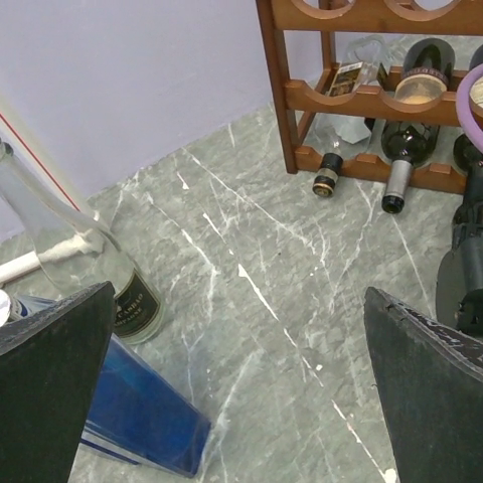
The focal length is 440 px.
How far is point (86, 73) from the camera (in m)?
0.60
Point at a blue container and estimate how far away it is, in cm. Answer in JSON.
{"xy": [146, 428], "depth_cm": 33.2}
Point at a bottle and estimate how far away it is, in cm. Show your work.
Pixel: (84, 259)
Edges: (39, 259), (85, 215)
Size in the image = sqrt((85 - 39)^2 + (259 - 215)^2) = 64 px
Real size: about 5.8 cm
Distance from the camera = focal length * real size / size in the image = 440 * 5.8 / 64 = 39.9 cm
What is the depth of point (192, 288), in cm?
57.7
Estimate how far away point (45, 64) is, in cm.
57.1
